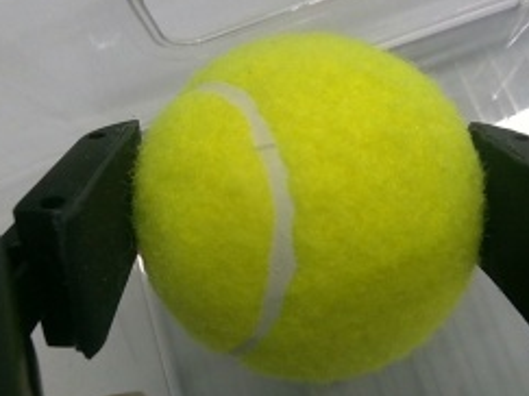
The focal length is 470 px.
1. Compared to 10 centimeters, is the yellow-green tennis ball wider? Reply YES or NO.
NO
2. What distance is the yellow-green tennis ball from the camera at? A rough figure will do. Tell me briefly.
About 8 centimeters from the camera.
